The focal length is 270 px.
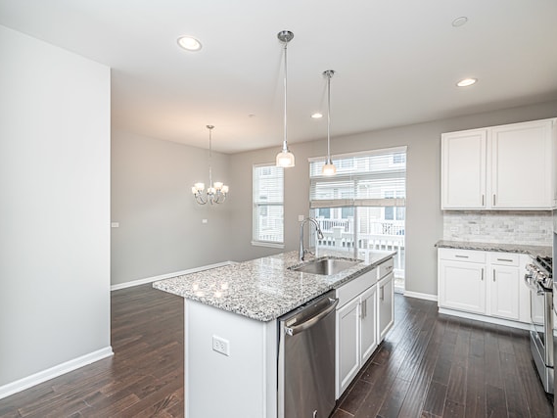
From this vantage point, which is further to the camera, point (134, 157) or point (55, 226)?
point (134, 157)

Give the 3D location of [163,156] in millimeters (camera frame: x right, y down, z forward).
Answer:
(-2206, -1023, 5403)

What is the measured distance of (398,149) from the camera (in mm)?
4388

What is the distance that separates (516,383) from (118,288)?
525 centimetres

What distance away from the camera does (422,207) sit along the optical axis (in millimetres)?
4206

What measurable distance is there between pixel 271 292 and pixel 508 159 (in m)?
3.54

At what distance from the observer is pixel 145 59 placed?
2.51 m

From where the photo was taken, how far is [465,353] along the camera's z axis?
2.63 meters

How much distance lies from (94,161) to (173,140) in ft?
9.91

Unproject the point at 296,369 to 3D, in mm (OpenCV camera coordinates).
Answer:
(98, 865, 1477)

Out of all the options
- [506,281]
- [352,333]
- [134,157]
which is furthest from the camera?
[134,157]

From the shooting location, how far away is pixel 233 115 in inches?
155

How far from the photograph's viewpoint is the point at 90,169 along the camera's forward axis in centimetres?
253

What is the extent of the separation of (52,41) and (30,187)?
119 cm

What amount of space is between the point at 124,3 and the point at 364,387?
3.25m

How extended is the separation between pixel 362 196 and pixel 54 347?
14.3ft

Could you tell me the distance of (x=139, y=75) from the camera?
2.82 m

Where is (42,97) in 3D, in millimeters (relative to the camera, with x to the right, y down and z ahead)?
(-1888, -895, 2270)

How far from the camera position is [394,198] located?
4.47m

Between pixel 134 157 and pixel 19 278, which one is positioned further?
pixel 134 157

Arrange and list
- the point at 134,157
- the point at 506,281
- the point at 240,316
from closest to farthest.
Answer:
1. the point at 240,316
2. the point at 506,281
3. the point at 134,157

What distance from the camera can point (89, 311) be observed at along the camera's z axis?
255 centimetres

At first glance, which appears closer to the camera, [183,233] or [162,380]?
[162,380]
